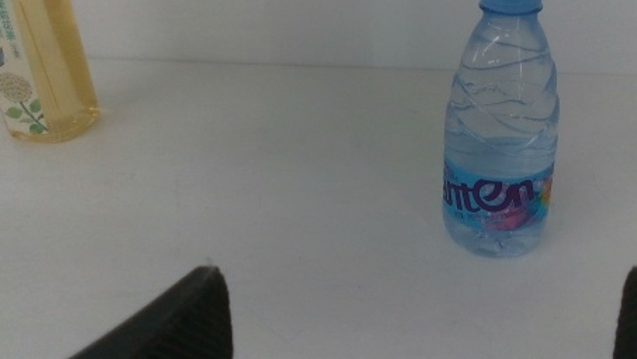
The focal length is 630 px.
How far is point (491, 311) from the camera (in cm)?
34.6
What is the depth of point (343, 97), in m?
0.58
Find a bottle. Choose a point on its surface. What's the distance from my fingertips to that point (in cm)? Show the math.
Where the fingertips would meet: at (420, 320), depth ~ 11.9 cm
Bottle: at (501, 118), depth ~ 34.1 cm
Ahead = object depth - fingertip depth = 34.1 - 11.9 = 22.2 cm
Right of the fingertips ~ 5.7 cm
Down from the fingertips ~ -4.8 cm
Distance = sqrt(ahead**2 + right**2 + down**2) = sqrt(22.2**2 + 5.7**2 + (-4.8)**2) = 23.4 cm
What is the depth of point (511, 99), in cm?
33.6
